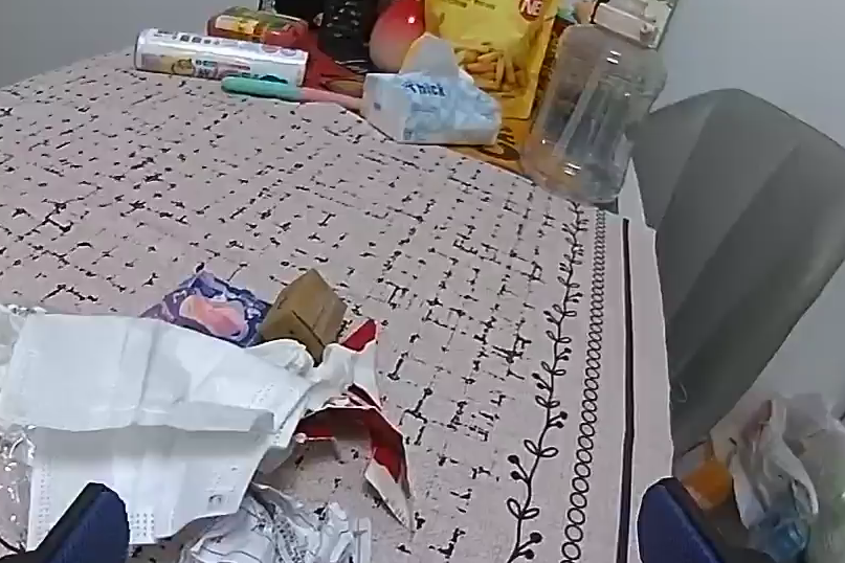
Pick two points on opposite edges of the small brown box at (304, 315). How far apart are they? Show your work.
Real size ≈ 4.0 cm
Edges: (275, 299), (339, 335)
Size in the image = √((339 - 275)² + (335 - 299)²) = 73 px
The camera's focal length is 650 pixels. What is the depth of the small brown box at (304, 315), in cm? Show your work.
Depth = focal length · real size / size in the image = 650 · 4.0 / 73 = 35.6 cm
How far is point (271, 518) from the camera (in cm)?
21.8
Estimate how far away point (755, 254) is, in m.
0.797
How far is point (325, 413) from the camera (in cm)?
28.6
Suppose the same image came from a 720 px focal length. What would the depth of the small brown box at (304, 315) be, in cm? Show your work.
Depth = focal length · real size / size in the image = 720 · 4.0 / 73 = 39.5 cm
